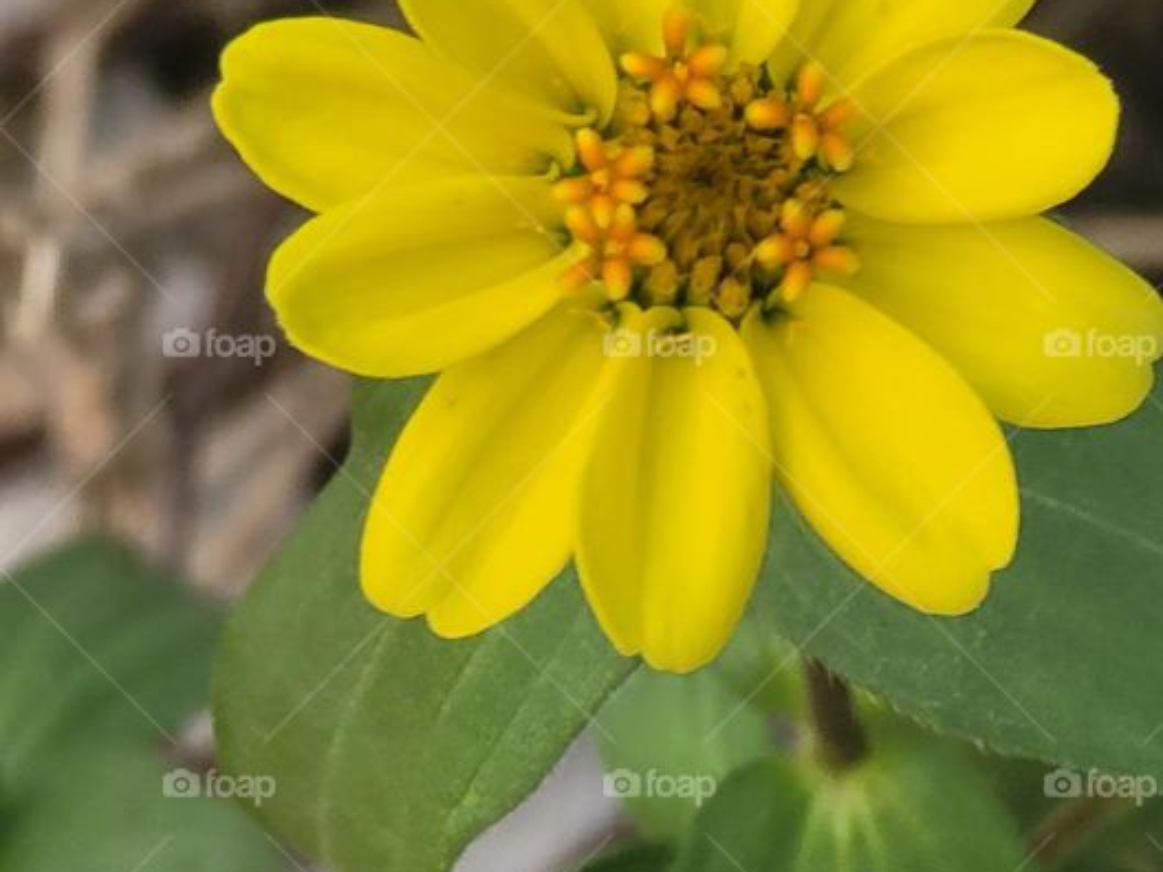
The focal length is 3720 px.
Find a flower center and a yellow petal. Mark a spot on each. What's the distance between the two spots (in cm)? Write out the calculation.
Flower center: pixel (705, 183), depth ≈ 17.2 cm
Yellow petal: pixel (675, 492), depth ≈ 15.8 cm
Offset in the image plane ≈ 1.5 cm
Depth offset = 17.2 − 15.8 = 1.4 cm
Total distance = √(offset in the image plane² + depth offset²) = √(1.5² + 1.4²) = 2.1 cm
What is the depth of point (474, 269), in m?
0.164
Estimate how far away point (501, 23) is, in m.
0.160
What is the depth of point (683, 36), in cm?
16.4
